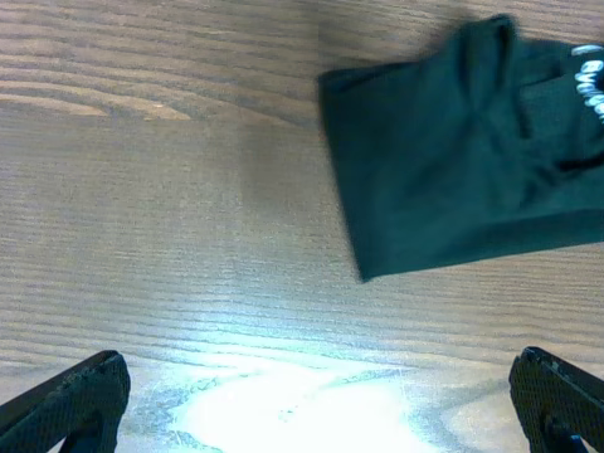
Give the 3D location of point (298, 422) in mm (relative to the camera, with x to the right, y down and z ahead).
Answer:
(-2, 142, 297)

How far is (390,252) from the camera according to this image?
0.31m

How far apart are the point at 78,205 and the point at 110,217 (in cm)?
2.4

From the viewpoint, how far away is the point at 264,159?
308mm

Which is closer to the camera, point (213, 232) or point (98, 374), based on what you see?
point (98, 374)

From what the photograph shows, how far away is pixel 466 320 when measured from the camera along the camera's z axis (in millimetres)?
306

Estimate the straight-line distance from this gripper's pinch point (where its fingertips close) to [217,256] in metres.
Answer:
0.22

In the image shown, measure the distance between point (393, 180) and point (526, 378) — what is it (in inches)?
9.13

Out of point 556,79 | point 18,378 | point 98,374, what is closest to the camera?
point 98,374

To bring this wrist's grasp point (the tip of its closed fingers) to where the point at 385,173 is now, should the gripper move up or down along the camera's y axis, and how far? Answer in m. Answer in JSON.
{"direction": "up", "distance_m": 0.075}

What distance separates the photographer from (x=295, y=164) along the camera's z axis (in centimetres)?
30.8

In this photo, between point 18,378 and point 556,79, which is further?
point 556,79

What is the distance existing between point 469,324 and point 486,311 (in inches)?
0.64

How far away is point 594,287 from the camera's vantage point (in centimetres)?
31.1

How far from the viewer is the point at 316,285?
303mm

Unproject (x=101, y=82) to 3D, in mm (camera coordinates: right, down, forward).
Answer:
(-148, -106, 307)

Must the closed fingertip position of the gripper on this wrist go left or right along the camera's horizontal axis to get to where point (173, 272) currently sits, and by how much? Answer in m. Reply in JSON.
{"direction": "left", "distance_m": 0.097}

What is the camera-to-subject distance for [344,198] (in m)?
0.31

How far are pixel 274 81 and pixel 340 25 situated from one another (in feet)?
0.23

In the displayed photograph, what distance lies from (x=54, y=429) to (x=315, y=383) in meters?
0.25

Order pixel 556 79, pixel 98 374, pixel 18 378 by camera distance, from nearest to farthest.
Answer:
1. pixel 98 374
2. pixel 18 378
3. pixel 556 79

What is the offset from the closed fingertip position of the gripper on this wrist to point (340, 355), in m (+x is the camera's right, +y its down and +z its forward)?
(0.025, 0.061, 0.206)

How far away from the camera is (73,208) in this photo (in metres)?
0.30

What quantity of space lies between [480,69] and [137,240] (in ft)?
0.95

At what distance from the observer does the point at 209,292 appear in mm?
300

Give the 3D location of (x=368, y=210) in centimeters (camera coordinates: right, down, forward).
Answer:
(5.0, -1.2, 30.7)
